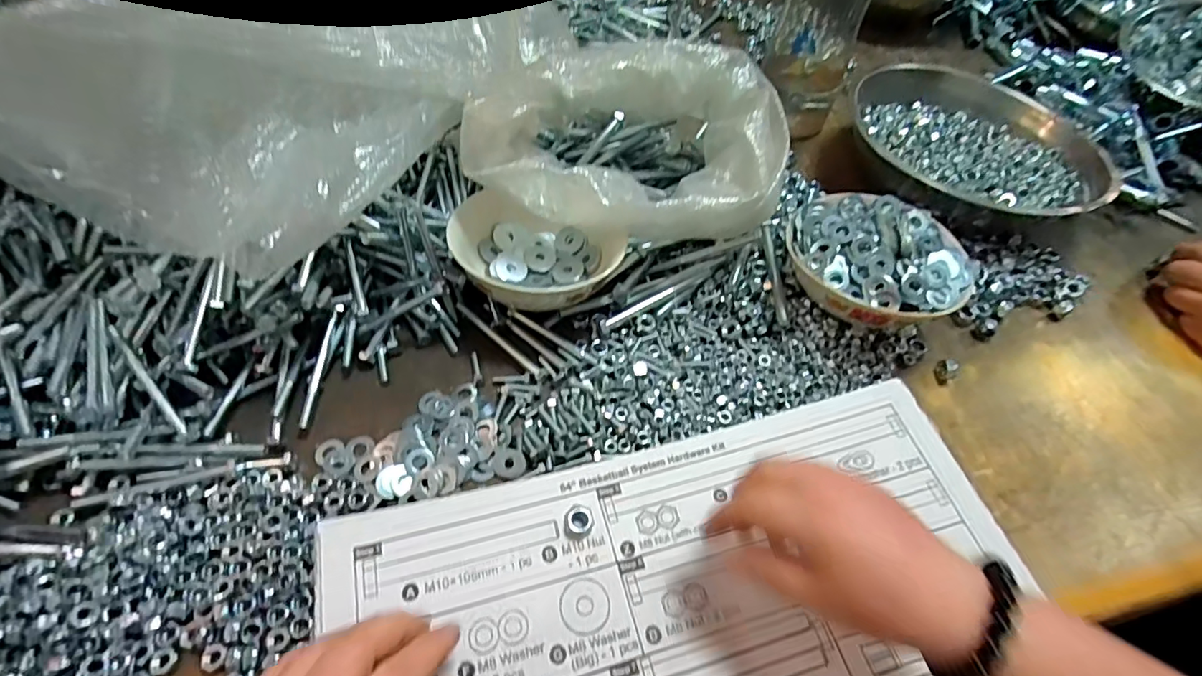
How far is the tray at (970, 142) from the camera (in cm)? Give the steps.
Edges: (853, 89), (1118, 195)
Actual span ≈ 29.8 cm
Span in pixels = √((1118 − 853)² + (195 − 89)²) = 285 px
Focal length ≈ 550 px
Distance from the camera = focal length × actual span / span in pixels = 550 × 29.8 / 285 = 57.5 cm
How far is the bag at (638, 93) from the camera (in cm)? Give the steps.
Edges: (460, 140), (790, 140)
Actual span ≈ 27.2 cm
Span in pixels = 790 − 460 = 330 px
Distance from the camera = focal length × actual span / span in pixels = 550 × 27.2 / 330 = 45.3 cm
